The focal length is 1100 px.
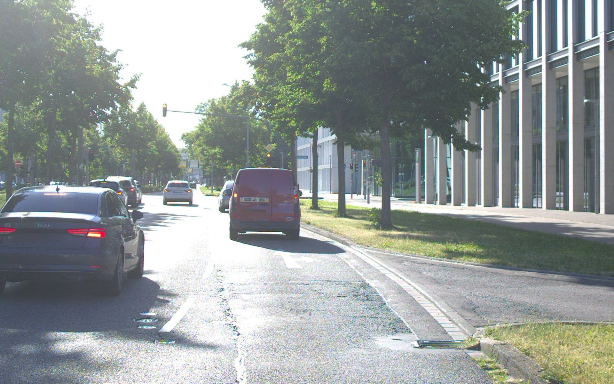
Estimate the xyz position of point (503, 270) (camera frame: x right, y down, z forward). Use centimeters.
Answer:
(336, 138, 1853)

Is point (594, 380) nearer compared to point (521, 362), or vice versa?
point (594, 380)

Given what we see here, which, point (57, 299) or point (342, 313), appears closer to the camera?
point (342, 313)

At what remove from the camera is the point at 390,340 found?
1084cm

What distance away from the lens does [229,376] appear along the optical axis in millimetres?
8717

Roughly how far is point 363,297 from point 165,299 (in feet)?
8.77

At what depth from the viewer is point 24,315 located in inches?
475

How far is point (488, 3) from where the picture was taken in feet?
94.5

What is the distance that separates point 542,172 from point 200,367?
47818 mm

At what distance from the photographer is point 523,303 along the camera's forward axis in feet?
45.9

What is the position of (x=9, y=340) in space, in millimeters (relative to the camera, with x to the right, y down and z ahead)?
(-2777, 1417, 10288)

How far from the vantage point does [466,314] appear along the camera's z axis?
12.8m

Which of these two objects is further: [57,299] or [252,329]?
[57,299]

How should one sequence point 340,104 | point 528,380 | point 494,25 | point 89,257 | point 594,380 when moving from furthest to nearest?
point 340,104, point 494,25, point 89,257, point 528,380, point 594,380

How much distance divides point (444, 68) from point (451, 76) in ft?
2.54

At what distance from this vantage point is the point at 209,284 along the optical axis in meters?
16.0

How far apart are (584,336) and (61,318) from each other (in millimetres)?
5526

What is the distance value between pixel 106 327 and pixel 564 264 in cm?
1012

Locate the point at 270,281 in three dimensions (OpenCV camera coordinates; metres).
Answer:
(-0.52, 1.39, 16.53)

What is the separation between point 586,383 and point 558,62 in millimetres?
45121

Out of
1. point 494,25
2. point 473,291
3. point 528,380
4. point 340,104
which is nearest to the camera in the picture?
point 528,380

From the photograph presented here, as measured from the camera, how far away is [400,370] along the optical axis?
29.7 feet

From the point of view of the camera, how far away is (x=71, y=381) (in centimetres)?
828
